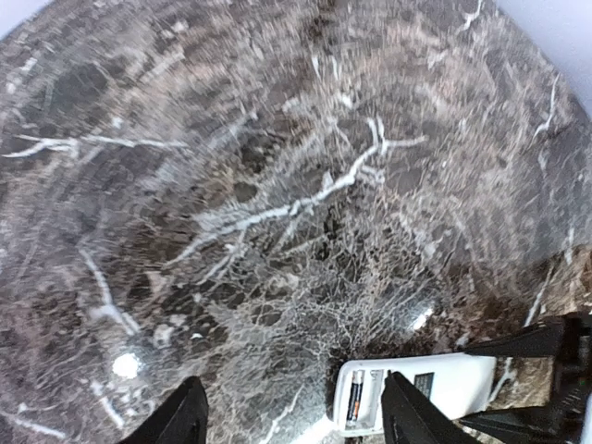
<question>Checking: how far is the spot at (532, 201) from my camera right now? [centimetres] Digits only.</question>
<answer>26.0</answer>
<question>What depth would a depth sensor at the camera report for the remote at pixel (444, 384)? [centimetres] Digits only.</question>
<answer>18.7</answer>
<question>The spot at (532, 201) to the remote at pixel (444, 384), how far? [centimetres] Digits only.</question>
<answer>20.9</answer>
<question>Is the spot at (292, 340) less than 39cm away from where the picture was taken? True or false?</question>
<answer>true</answer>
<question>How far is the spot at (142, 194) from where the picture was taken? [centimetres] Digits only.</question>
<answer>20.5</answer>
